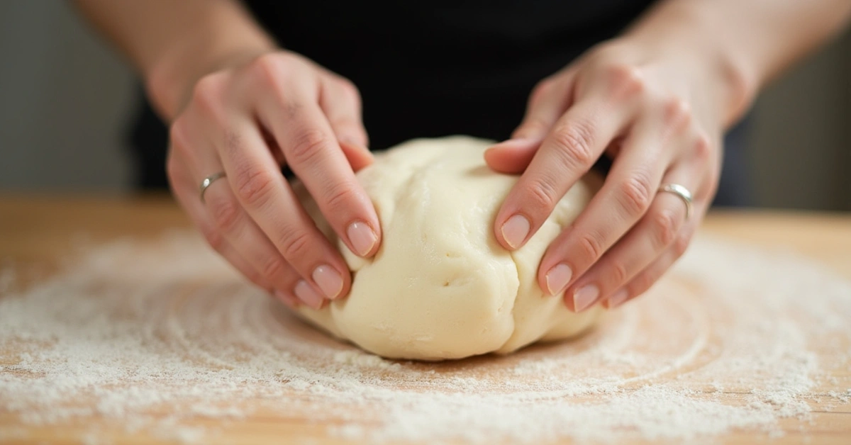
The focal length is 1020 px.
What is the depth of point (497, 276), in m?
0.383
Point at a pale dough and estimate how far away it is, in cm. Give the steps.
Position in the image: (447, 261)
Endpoints: (309, 212), (600, 310)
Size in the image = √((600 - 309)² + (310 - 212)²) = 307 px
True size ≈ 11.8 cm
Depth = focal length × true size / size in the image = 1020 × 11.8 / 307 = 39.2 cm
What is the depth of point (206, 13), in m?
0.480
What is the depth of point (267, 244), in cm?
40.8
